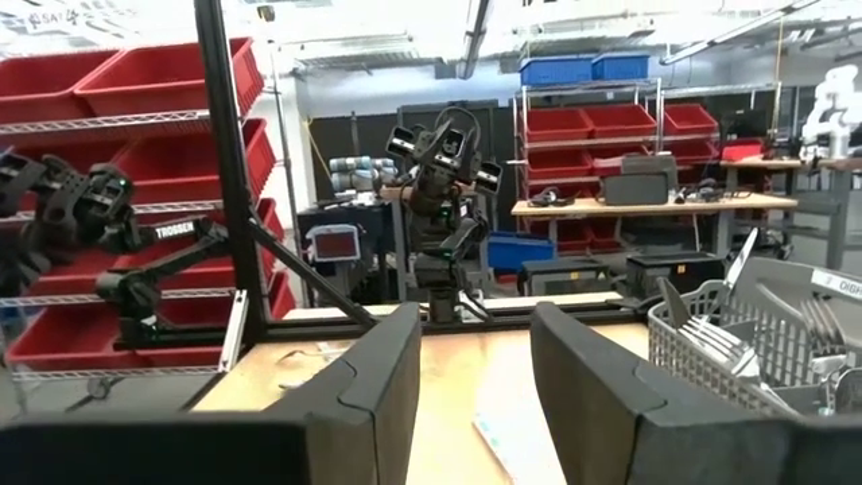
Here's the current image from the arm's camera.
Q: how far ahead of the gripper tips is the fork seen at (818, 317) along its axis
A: That'd be 23.1 centimetres.
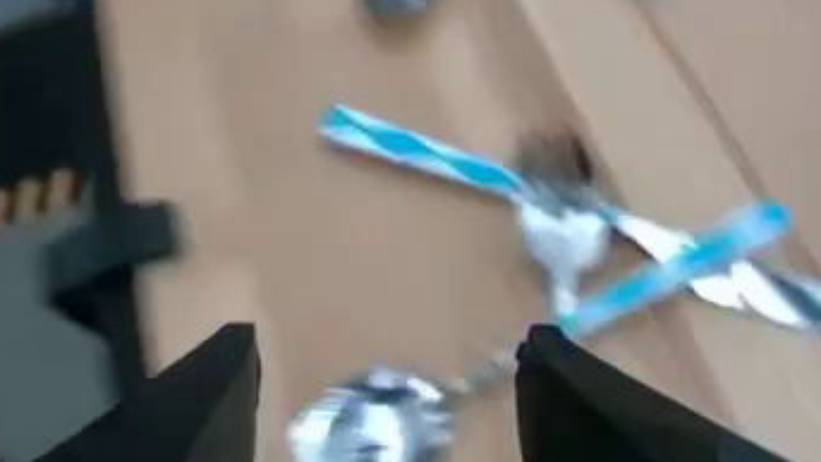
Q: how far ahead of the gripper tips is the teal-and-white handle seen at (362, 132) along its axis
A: That'd be 19.6 centimetres.
